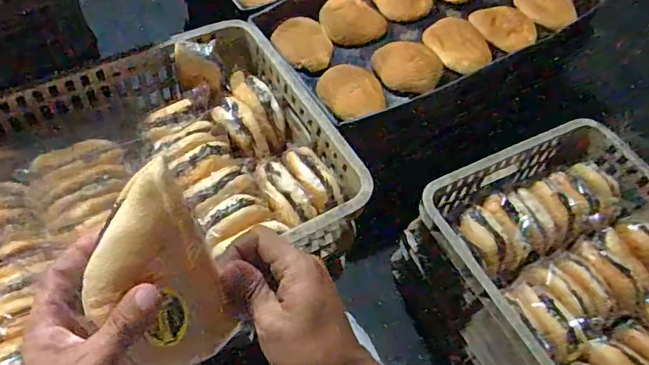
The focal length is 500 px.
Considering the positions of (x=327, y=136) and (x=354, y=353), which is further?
(x=327, y=136)

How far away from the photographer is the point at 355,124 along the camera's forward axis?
40.26 inches

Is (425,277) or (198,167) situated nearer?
(198,167)

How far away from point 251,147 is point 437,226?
0.33 meters

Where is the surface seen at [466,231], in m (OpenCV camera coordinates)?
(0.247, 0.086, 0.908)

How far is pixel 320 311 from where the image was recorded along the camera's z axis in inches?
13.51

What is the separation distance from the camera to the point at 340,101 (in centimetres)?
103.1

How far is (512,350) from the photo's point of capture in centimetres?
78.9

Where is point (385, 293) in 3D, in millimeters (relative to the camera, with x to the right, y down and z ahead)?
(123, 232, 1060)

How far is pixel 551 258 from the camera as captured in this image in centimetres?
91.4

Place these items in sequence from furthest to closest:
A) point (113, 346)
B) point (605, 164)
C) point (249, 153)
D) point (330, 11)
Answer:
1. point (330, 11)
2. point (605, 164)
3. point (249, 153)
4. point (113, 346)

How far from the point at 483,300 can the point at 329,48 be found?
631 mm

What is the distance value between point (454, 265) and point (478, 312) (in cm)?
8.1

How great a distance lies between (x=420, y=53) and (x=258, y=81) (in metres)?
0.40

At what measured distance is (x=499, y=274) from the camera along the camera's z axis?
88.3cm

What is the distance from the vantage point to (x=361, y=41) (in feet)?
3.69

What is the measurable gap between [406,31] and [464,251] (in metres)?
0.58

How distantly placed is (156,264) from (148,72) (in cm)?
62.0

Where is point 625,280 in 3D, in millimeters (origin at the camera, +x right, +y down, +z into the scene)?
(510, 167, 907)

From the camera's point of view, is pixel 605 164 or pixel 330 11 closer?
pixel 605 164

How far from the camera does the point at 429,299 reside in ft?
3.23

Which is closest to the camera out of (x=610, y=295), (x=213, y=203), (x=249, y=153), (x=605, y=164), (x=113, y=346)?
(x=113, y=346)

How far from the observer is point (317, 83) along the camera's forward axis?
3.442 ft
